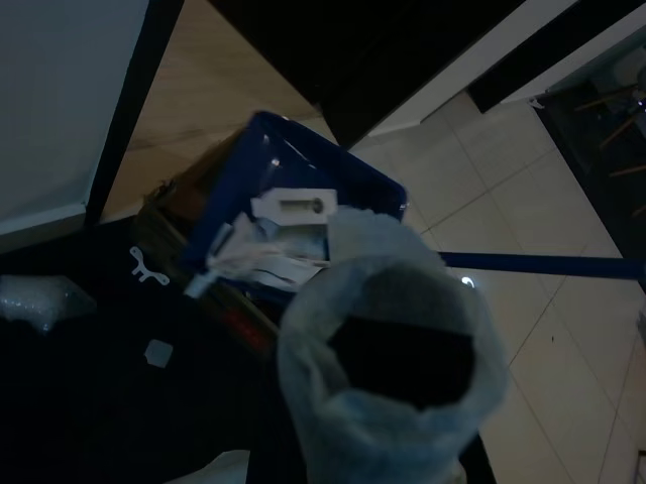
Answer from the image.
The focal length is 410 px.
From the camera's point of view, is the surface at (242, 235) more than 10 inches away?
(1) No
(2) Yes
2
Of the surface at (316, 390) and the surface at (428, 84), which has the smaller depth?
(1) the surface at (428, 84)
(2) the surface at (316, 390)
2
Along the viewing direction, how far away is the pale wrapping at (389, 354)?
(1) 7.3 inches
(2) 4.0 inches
2
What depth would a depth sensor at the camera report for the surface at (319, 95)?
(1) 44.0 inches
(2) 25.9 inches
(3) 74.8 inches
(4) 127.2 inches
1
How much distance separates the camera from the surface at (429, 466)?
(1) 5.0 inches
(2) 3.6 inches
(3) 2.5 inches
2
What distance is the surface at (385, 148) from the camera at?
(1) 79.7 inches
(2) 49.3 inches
2
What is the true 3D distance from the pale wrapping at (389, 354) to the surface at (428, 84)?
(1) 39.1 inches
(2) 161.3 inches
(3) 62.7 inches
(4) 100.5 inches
1
